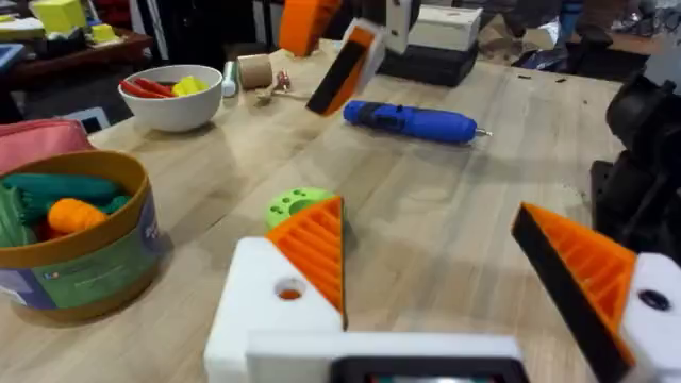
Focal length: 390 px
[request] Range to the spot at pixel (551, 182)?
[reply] 50.6 cm or so.
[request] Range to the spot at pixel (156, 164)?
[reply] 54.0 cm or so.
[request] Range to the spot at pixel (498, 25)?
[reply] 138.5 cm or so.
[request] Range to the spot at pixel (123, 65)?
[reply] 344.0 cm or so.
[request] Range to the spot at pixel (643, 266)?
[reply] 14.9 cm or so.
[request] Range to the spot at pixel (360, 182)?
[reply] 50.4 cm or so.
